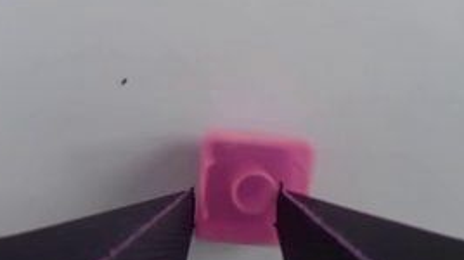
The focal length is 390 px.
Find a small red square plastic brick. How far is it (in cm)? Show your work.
Pixel: (253, 162)
Edges: (200, 185), (307, 193)
Apparent size = √((307 − 200)² + (193 − 185)²) = 107 px
Actual size ≈ 3.1 cm
Distance from the camera = focal length × actual size / apparent size = 390 × 3.1 / 107 = 11.3 cm
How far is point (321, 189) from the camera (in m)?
0.134
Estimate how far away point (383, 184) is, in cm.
13.6
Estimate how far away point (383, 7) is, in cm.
13.3
